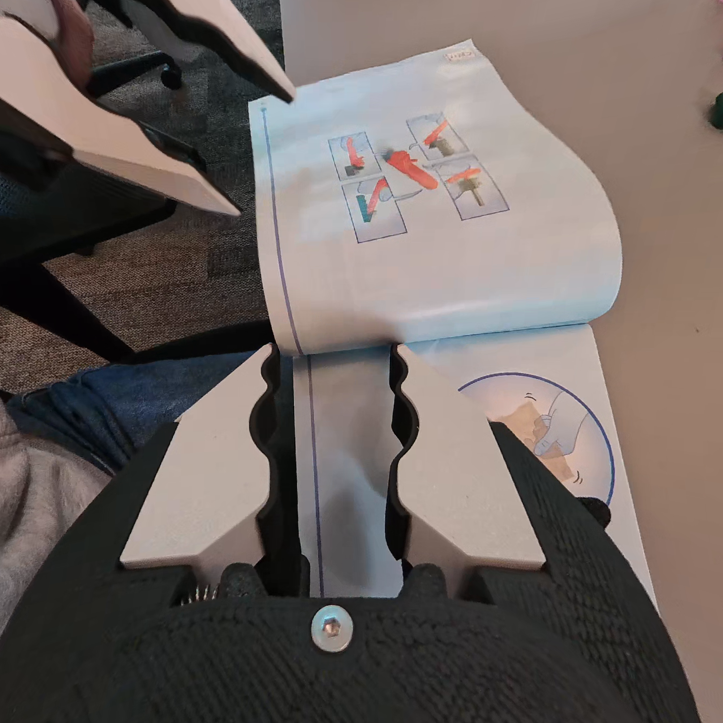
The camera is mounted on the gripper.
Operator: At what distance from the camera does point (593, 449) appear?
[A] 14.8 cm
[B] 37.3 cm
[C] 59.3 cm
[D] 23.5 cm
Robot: A
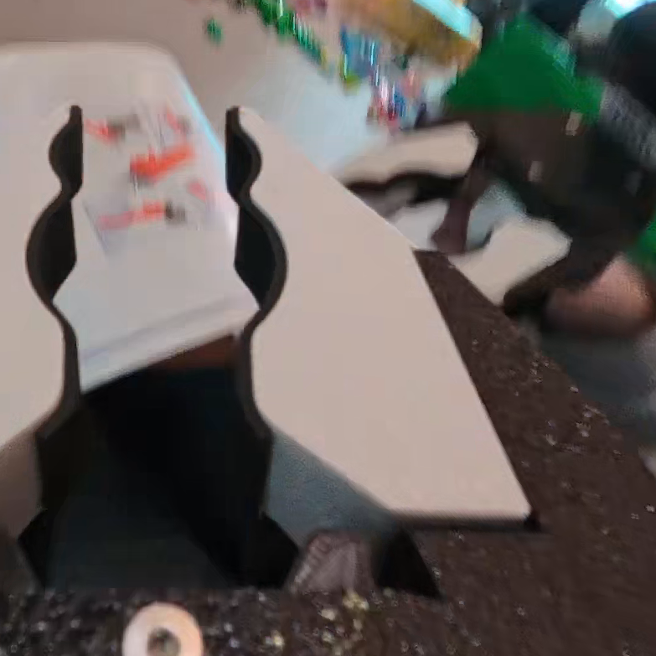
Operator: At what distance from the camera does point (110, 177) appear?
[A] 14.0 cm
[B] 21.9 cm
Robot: B
